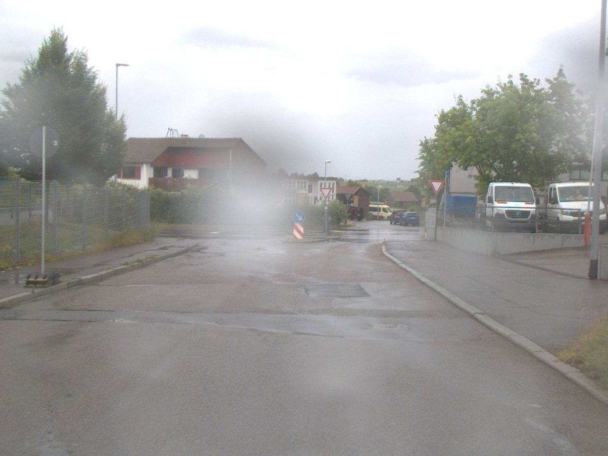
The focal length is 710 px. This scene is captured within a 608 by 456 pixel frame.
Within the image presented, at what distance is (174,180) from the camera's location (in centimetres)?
7410

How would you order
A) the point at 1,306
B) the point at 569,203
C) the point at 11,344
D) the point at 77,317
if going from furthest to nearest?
the point at 569,203, the point at 1,306, the point at 77,317, the point at 11,344

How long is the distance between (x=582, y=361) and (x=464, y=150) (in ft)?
103

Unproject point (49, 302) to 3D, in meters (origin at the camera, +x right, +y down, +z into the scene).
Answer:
(-4.43, 1.23, 12.66)

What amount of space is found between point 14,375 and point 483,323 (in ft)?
20.5

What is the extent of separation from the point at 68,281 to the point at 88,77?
15.5 metres

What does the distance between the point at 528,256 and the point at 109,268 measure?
13.4 m

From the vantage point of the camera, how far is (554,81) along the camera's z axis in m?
40.2

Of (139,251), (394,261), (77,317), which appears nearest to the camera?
(77,317)

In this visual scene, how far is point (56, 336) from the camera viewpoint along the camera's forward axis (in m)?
9.13

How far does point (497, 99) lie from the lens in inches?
1532

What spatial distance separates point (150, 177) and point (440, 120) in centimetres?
4076

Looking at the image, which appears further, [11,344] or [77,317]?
[77,317]

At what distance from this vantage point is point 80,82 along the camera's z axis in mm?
28012

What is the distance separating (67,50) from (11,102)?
2937 mm

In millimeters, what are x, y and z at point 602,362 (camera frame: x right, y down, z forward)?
(2747, 1179, 6424)

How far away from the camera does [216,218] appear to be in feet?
215

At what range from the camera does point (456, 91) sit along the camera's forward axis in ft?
126

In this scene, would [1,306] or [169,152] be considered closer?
[1,306]

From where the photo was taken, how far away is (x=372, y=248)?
3054 centimetres

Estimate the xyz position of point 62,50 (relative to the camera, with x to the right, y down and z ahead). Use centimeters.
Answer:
(-932, -655, 2778)

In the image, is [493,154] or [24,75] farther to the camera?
[493,154]

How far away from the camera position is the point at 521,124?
36498 millimetres
